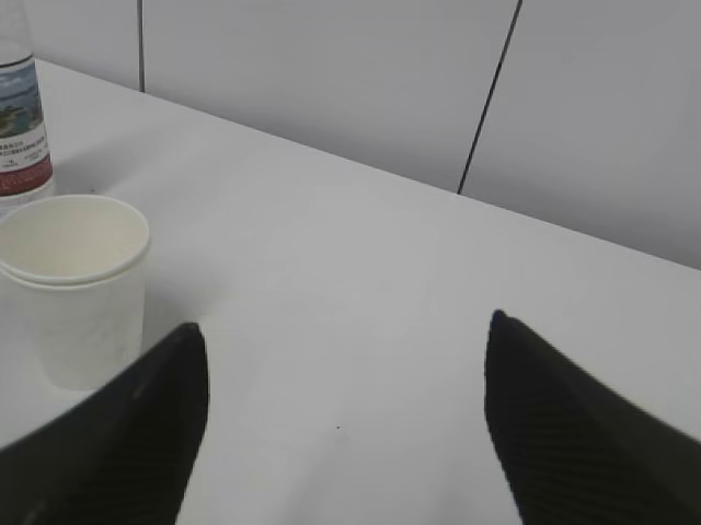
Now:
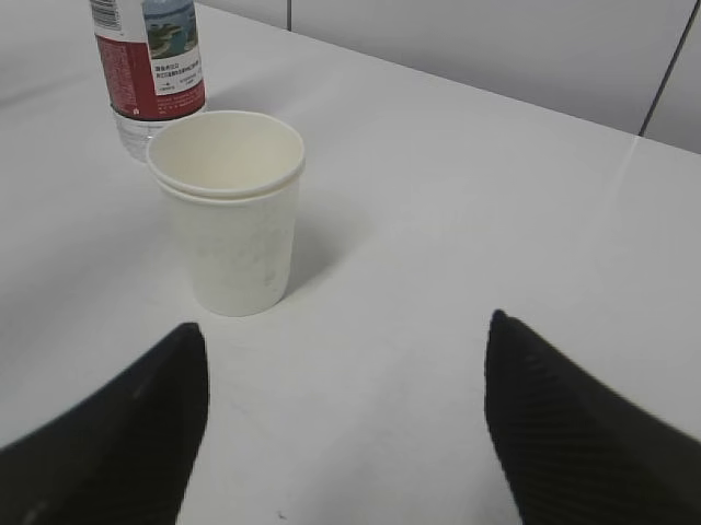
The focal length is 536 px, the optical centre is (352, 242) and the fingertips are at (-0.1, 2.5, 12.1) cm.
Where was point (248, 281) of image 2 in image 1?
[99, 356]
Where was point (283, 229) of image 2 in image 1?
[132, 305]
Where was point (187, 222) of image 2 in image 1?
[36, 308]
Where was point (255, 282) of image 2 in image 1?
[107, 356]
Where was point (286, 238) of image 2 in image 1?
[136, 313]
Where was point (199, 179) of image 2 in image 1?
[47, 268]
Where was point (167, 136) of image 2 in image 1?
[14, 223]
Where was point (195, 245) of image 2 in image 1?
[44, 329]
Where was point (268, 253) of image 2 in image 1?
[119, 328]
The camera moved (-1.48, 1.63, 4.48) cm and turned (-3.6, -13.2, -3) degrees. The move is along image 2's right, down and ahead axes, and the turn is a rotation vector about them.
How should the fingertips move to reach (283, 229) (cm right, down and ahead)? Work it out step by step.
In image 1: (132, 305)
Lens distortion: small
With the camera's turn undone = (132, 305) rotated by (3.6, 13.2, 3) degrees = (265, 260)
Shift in y = 260 − 229 = 31 px
Pixels from centre = 260 − 242 = 18 px
Depth = (focal length × move down − pixels from centre × move ahead) ÷ shift = (536 × 1.63 − 18 × 4.48) ÷ 31 = (873.68 − 80.64) ÷ 31 = 793.04 ÷ 31 = 25.6 cm
Right of the camera = (x − centre x) × depth ÷ focal length = (283 − 352) × 25.6 ÷ 536 = -3.3 cm
Down from the camera = (y − centre y) × depth ÷ focal length = (229 − 242) × 25.6 ÷ 536 = -0.6 cm
From the fingertips = (right, down, depth) − fingertips = (-3.3, -0.6, 25.6) − (-0.1, 2.5, 12.1) = (-3.2, -3.1, 13.5) cm
Between the fingers? no
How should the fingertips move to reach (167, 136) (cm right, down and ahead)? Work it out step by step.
In image 1: (14, 223)
Lens distortion: small
With the camera's turn undone = (14, 223) rotated by (3.6, 13.2, 3) degrees = (168, 180)
Shift in y = 180 − 136 = 44 px
Pixels from centre = 180 − 242 = -62 px
Depth = (focal length × move down − pixels from centre × move ahead) ÷ shift = (536 × 1.63 − (-62) × 4.48) ÷ 44 = (873.68 − (-277.76)) ÷ 44 = 1151.44 ÷ 44 = 26.2 cm
Right of the camera = (x − centre x) × depth ÷ focal length = (167 − 352) × 26.2 ÷ 536 = -9.0 cm
Down from the camera = (y − centre y) × depth ÷ focal length = (136 − 242) × 26.2 ÷ 536 = -5.2 cm
From the fingertips = (right, down, depth) − fingertips = (-9.0, -5.2, 26.2) − (-0.1, 2.5, 12.1) = (-8.9, -7.7, 14.1) cm
Between the fingers? no
